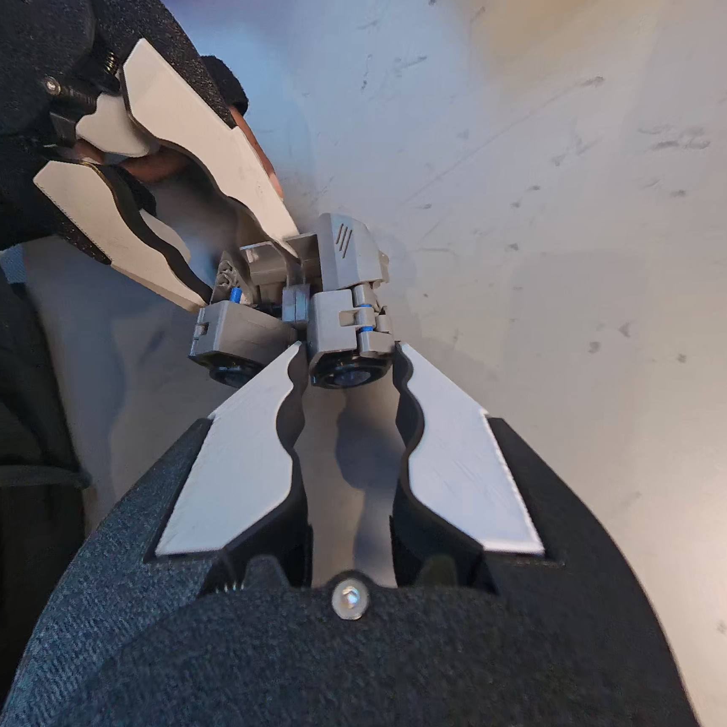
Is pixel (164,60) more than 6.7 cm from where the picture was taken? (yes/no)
yes
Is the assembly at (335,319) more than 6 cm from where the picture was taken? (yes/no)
yes
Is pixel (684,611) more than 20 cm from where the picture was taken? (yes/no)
no
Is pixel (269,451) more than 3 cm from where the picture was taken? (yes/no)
yes
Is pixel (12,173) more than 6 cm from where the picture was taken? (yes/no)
yes
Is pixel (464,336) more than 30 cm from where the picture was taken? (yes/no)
no
